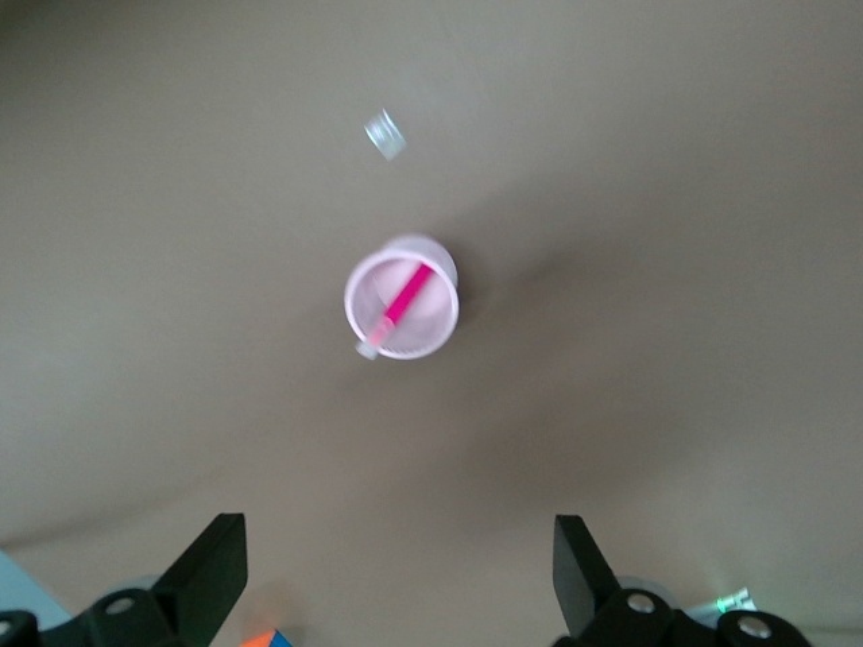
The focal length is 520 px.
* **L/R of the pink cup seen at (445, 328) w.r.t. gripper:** right
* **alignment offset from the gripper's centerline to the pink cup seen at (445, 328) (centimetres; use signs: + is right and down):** (2, -4)
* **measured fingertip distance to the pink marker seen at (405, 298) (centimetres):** 30
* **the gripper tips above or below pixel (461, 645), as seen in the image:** above
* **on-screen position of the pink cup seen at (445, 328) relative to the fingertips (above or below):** above
